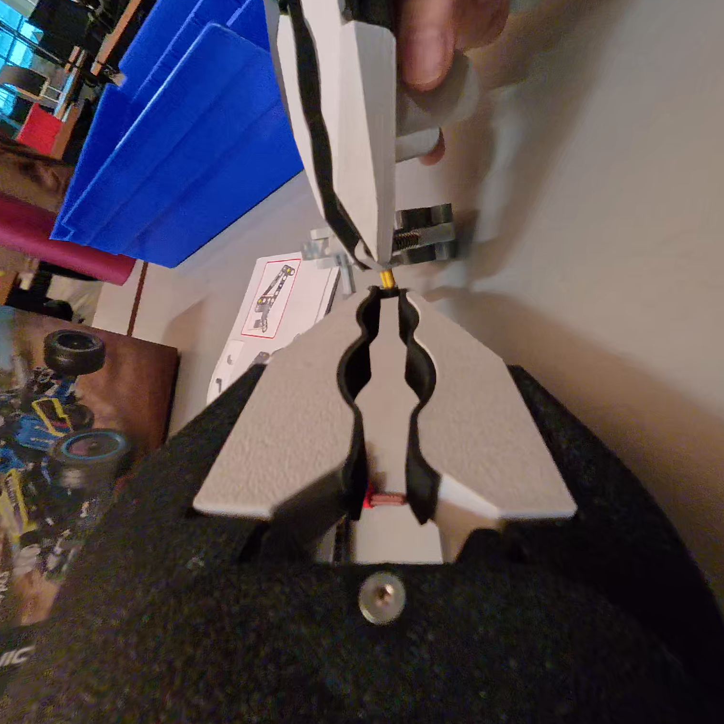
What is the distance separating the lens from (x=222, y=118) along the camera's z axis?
246 mm

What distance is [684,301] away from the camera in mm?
115

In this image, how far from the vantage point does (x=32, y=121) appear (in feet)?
5.381

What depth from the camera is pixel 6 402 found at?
26.5 centimetres

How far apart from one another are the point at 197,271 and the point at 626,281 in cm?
36.8

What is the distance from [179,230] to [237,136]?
0.447 ft

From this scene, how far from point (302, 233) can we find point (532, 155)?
0.165 m

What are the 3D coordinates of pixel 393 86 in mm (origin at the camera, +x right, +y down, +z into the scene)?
(9, -79, 104)

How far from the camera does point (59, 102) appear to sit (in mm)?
3995

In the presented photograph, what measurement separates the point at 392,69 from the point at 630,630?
0.130 m

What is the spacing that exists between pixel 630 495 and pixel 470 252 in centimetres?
13.1

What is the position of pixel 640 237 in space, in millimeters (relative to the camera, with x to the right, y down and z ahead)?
(99, -45, 127)

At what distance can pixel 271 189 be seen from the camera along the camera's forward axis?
1.036 ft

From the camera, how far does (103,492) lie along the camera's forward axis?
0.958ft

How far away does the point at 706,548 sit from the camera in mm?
102

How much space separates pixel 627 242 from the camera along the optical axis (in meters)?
0.129

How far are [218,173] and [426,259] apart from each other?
213 mm

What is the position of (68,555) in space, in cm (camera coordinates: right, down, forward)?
(-18.6, 12.1, 27.2)

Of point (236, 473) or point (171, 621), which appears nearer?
point (171, 621)
